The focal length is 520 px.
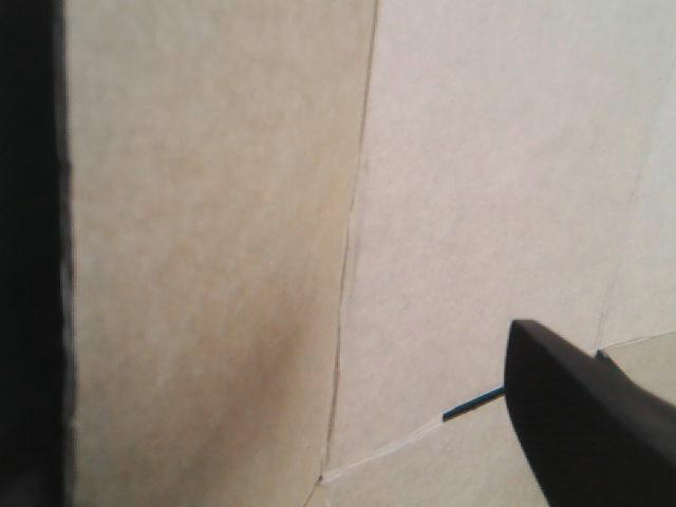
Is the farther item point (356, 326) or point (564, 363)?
point (356, 326)

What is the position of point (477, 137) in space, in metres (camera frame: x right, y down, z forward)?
(0.052, -0.033, 0.189)

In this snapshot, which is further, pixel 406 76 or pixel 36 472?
pixel 406 76

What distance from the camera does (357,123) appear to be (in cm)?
15.5

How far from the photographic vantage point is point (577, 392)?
0.088 meters

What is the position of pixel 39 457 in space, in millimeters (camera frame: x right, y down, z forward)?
(-40, 31, 71)

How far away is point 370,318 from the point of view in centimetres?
17.9

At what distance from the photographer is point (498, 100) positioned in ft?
0.626

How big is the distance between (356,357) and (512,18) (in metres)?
0.130

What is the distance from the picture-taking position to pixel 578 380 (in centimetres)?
8.9

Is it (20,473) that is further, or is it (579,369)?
(579,369)

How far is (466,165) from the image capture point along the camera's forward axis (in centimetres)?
18.9

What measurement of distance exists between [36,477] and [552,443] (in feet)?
0.278

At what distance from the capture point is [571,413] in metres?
0.090

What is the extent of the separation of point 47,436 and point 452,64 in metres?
0.151

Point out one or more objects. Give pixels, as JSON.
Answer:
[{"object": "board", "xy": [212, 211]}]

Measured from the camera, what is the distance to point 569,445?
0.092 metres
